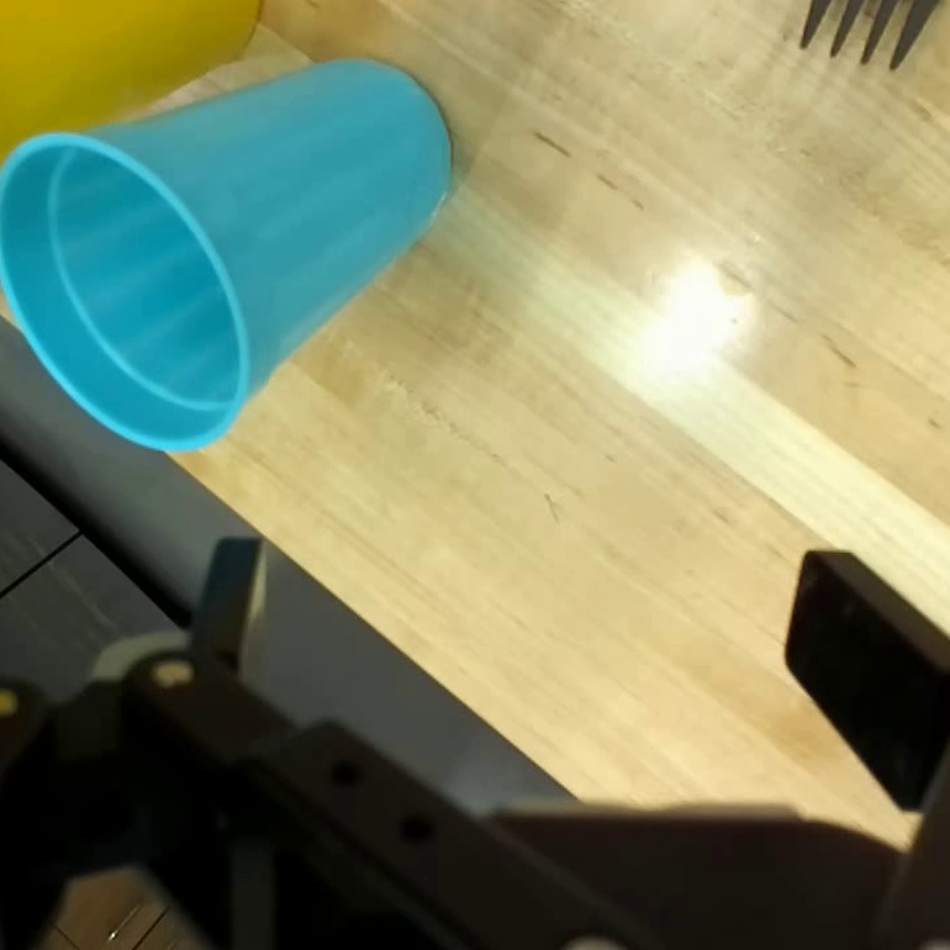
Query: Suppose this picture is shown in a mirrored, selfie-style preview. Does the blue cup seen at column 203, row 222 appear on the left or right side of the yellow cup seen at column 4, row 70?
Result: Left
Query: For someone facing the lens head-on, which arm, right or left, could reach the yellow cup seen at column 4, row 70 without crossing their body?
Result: Right
